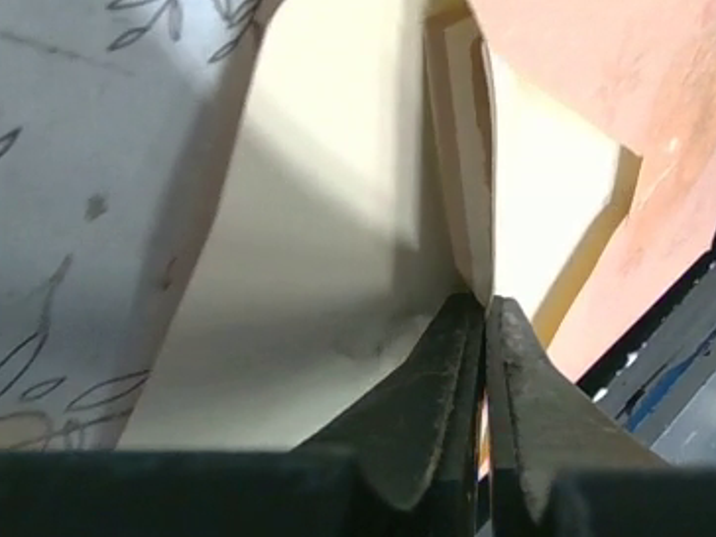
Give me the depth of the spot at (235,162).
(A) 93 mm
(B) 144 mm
A
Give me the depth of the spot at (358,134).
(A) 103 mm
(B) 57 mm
A
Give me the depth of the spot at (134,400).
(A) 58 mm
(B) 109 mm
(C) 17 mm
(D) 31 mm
B
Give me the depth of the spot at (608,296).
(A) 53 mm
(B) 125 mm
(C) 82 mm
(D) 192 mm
D
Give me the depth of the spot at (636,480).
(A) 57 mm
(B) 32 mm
B
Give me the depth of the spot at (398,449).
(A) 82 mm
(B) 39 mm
A
